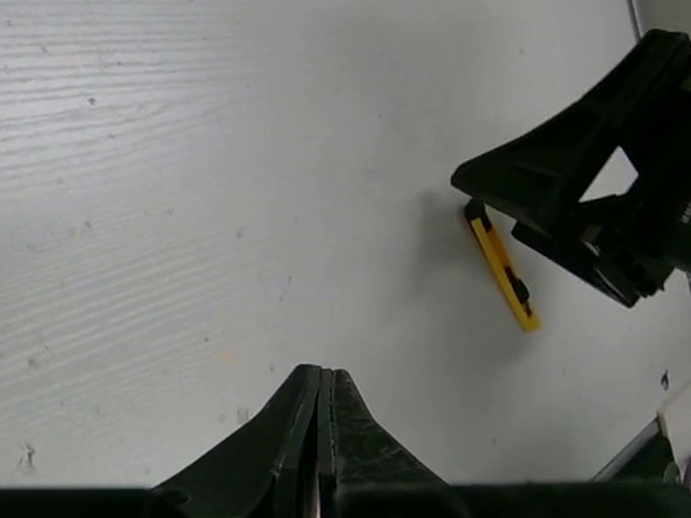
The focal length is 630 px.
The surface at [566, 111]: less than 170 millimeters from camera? no
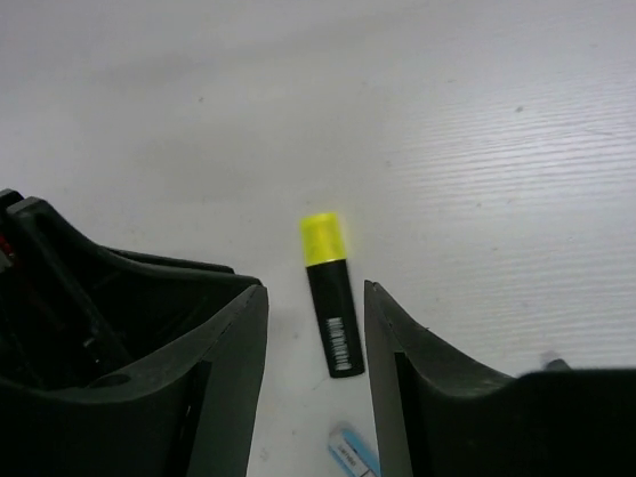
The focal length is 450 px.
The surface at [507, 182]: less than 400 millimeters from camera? yes
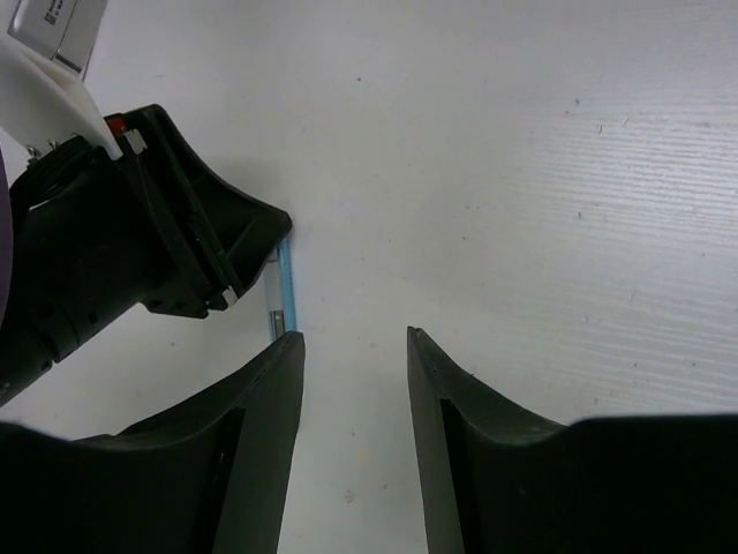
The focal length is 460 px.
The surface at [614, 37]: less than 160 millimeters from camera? no
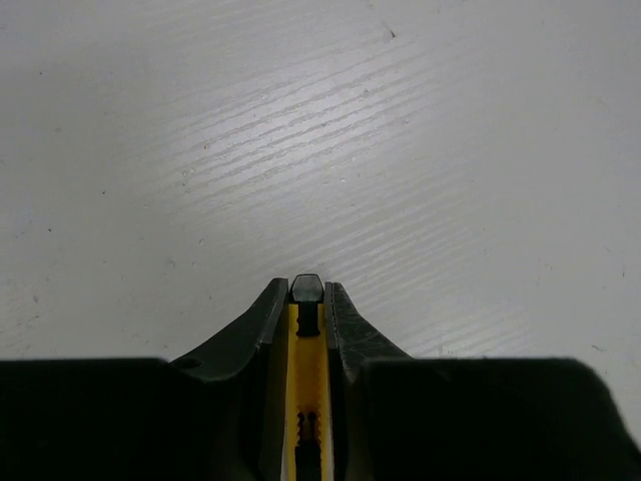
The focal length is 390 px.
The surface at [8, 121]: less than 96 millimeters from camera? no
